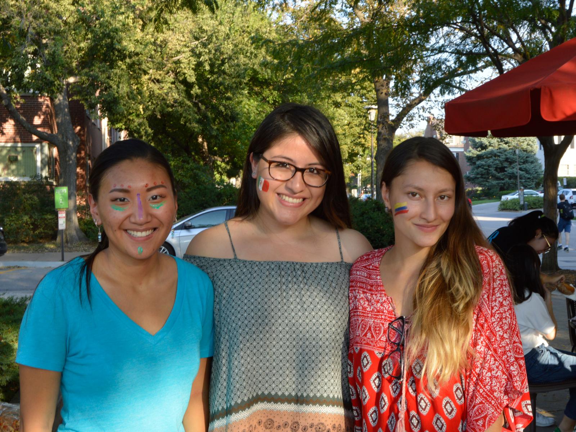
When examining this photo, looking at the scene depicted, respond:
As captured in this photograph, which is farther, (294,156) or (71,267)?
(294,156)

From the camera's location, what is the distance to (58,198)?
619 inches

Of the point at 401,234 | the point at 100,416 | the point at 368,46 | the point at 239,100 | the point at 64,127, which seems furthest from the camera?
the point at 239,100

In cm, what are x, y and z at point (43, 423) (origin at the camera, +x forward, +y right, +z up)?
(167, -73, -62)

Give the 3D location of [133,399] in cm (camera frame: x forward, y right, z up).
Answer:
(175, -48, -57)

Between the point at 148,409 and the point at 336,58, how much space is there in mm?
9170

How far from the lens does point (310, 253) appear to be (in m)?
2.29

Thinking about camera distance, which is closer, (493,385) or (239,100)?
(493,385)

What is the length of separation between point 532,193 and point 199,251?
5080 cm

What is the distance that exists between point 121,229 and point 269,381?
30.3 inches

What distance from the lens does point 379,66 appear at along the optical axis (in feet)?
32.6

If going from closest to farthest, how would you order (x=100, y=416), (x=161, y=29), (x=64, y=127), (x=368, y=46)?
(x=100, y=416) < (x=161, y=29) < (x=368, y=46) < (x=64, y=127)

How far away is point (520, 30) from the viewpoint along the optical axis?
959cm

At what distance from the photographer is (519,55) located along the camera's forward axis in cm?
970

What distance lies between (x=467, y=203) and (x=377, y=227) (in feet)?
29.8

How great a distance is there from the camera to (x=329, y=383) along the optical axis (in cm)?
209

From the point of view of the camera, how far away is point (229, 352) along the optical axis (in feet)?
6.75

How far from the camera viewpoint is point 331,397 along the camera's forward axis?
209cm

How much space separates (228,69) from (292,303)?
67.4 feet

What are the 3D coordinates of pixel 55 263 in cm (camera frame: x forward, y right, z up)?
(1515, -628, -128)

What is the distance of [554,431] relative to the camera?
3912 millimetres

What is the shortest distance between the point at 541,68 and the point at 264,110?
84.0 feet

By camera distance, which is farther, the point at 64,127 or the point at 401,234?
the point at 64,127
